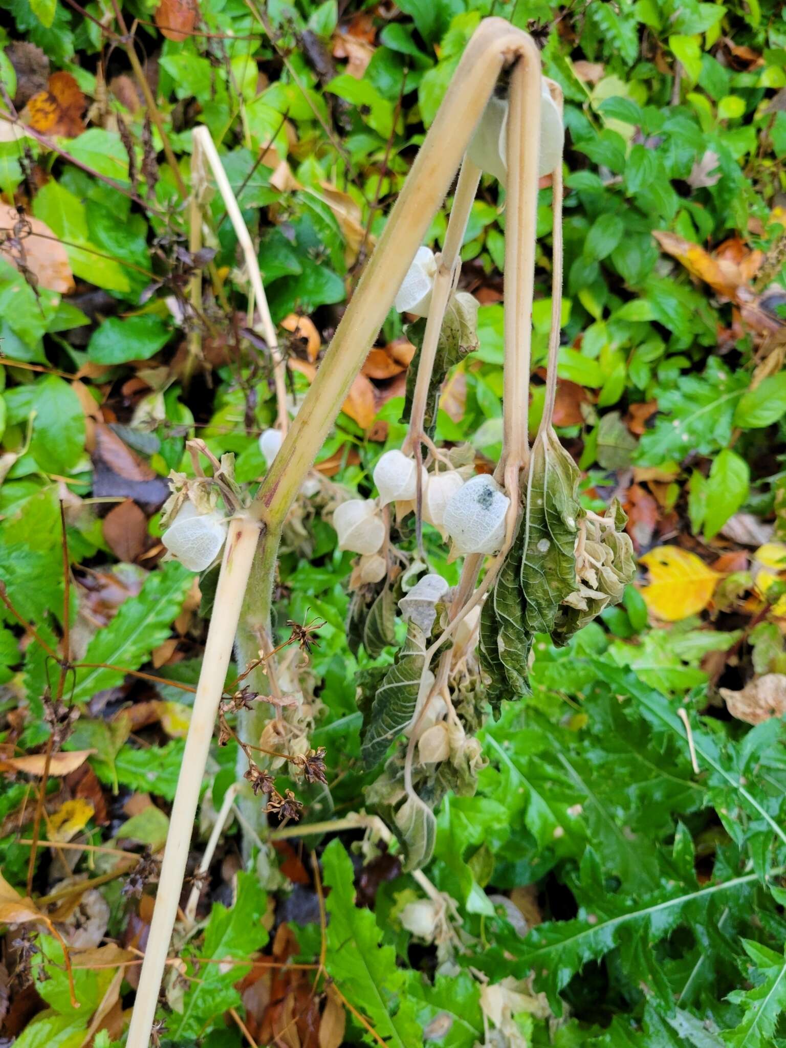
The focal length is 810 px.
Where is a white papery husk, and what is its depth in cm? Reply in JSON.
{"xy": [497, 137], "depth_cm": 24.1}
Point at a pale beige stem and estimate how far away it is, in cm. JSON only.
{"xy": [394, 253], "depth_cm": 24.3}
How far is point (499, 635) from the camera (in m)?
0.292
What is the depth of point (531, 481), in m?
0.269
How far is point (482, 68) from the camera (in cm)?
22.1
